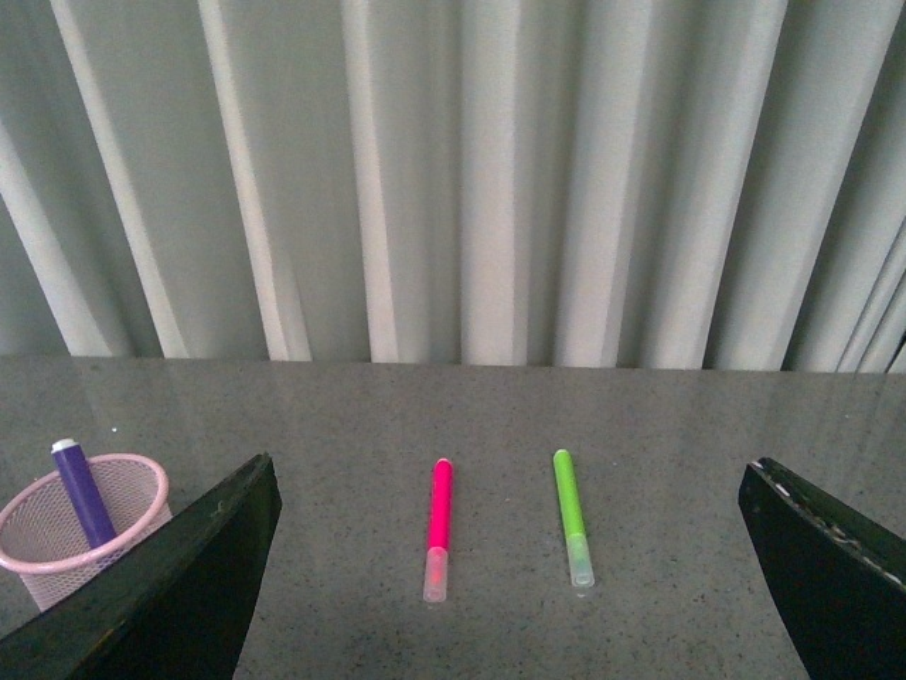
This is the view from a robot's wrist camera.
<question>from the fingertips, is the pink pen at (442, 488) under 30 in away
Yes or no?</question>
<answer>Yes</answer>
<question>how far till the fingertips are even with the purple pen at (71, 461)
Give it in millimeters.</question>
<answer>180 mm</answer>
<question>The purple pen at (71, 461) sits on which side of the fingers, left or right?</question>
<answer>Left</answer>
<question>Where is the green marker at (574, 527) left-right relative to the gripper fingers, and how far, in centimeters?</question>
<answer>8.1 cm to the right</answer>
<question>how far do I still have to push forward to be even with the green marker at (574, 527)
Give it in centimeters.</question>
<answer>22.0 cm</answer>
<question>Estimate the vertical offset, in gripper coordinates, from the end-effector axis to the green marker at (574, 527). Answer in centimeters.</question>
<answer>25.6 cm down</answer>
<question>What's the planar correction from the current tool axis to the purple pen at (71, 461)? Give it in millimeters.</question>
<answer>239 mm to the left / 158 mm down</answer>
